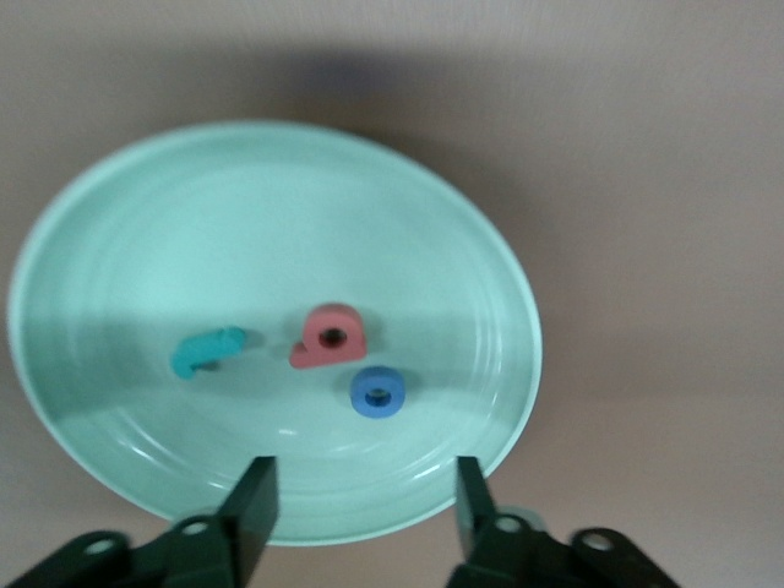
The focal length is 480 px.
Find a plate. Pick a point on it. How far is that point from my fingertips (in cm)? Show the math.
Where the fingertips would meet: at (366, 478), depth ≈ 16.4 cm
Plate: at (208, 227), depth ≈ 17.3 cm
Ahead = object depth - fingertip depth = 17.3 - 16.4 = 0.9 cm
Right of the fingertips ≈ -5.8 cm
Down from the fingertips ≈ -8.9 cm
Total distance = √(ahead² + right² + down²) = √(0.9² + (-5.8)² + (-8.9)²) = 10.7 cm
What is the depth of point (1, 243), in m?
0.180
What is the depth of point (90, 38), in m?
0.149
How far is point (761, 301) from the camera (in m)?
0.209
